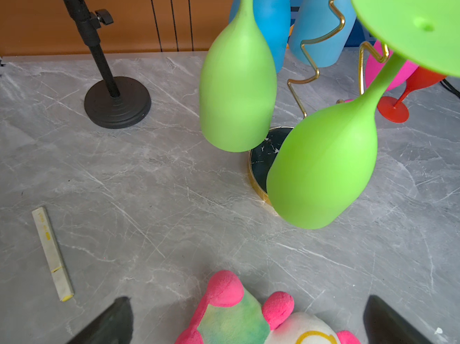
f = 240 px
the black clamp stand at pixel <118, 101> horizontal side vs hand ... left
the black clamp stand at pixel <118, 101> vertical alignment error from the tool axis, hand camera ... up: 0.009 meters
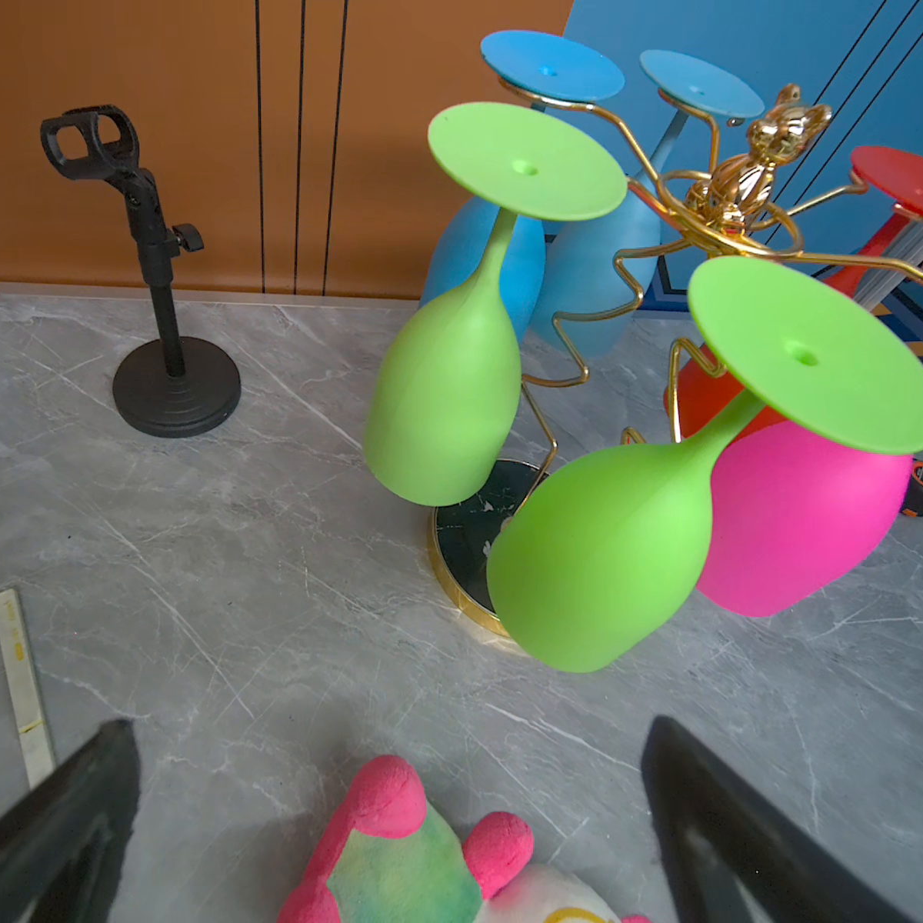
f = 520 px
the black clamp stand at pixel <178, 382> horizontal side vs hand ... left
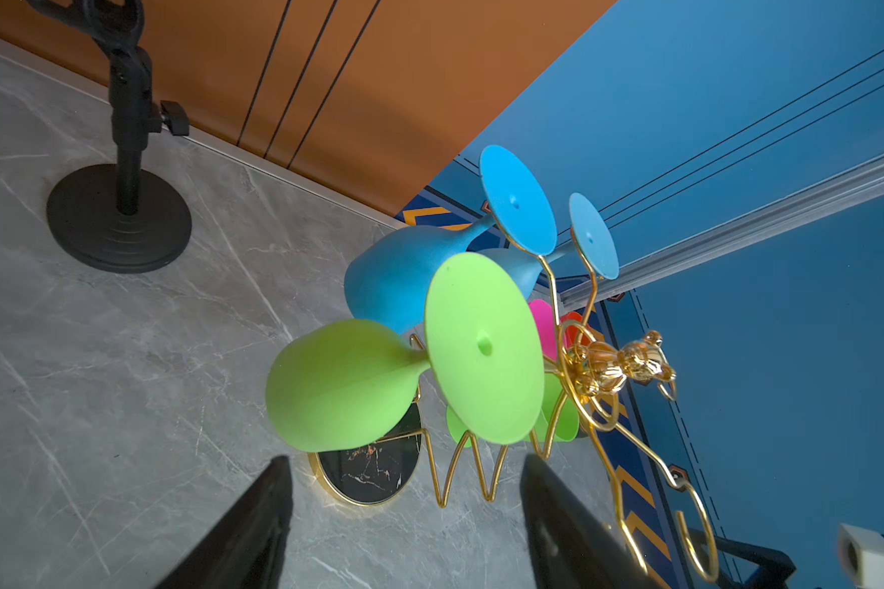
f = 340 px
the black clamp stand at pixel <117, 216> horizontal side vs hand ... left
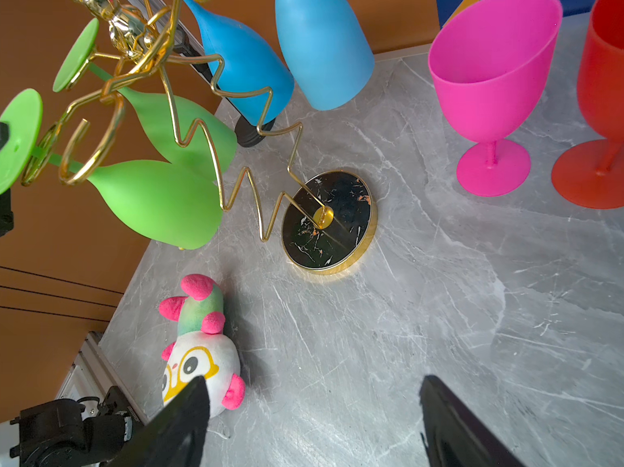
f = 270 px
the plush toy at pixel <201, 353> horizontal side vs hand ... left
